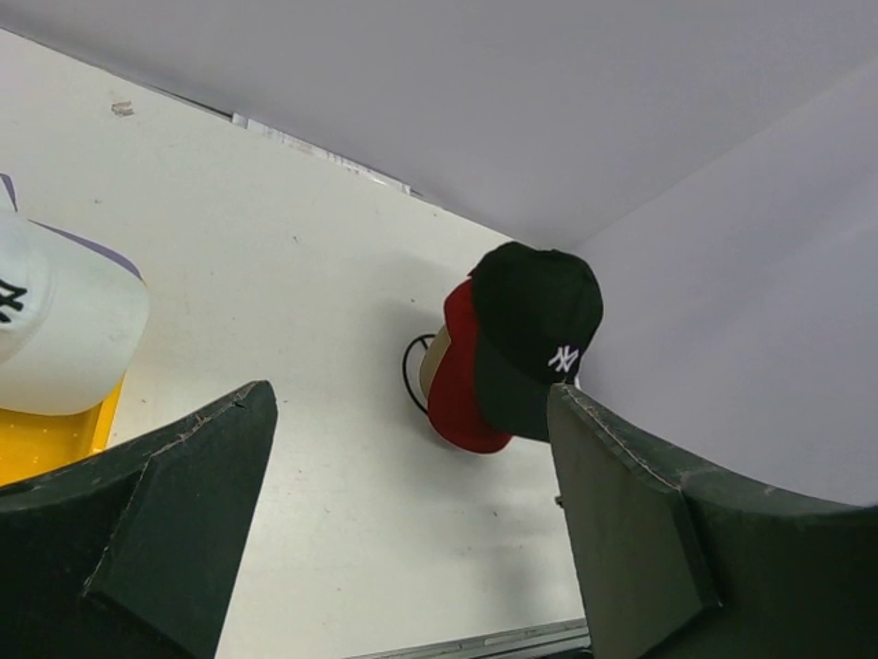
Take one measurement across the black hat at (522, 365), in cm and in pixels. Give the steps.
Real span ≈ 23.2 cm
Opposite edges: (510, 432), (545, 252)
Apparent span = √((545 - 510)² + (432 - 252)²) = 183 px
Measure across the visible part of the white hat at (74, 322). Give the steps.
Real span ≈ 16.0 cm
Opposite edges: (74, 236), (74, 412)
Apparent span = 412 - 236 = 176 px
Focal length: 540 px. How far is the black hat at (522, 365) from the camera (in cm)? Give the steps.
Distance from the camera = focal length · real span / apparent span = 540 · 23.2 / 183 = 68.5 cm
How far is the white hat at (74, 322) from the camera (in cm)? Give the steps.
Distance from the camera = focal length · real span / apparent span = 540 · 16.0 / 176 = 49.1 cm
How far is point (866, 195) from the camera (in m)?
0.764
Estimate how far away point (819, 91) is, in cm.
84.1
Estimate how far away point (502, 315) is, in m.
0.641
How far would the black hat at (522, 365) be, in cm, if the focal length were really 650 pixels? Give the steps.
Distance from the camera = focal length · real span / apparent span = 650 · 23.2 / 183 = 82.4 cm
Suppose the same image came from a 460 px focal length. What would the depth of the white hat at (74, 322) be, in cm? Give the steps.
Distance from the camera = focal length · real span / apparent span = 460 · 16.0 / 176 = 41.8 cm
